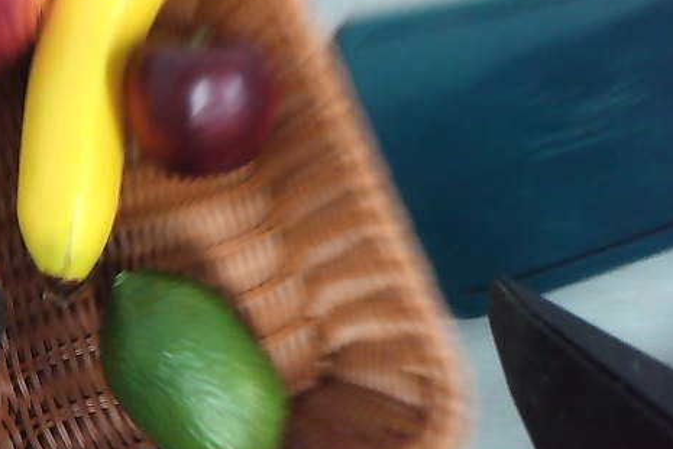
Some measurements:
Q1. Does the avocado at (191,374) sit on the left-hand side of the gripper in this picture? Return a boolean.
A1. True

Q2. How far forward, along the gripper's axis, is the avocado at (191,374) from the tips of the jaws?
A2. Still 8.4 centimeters.

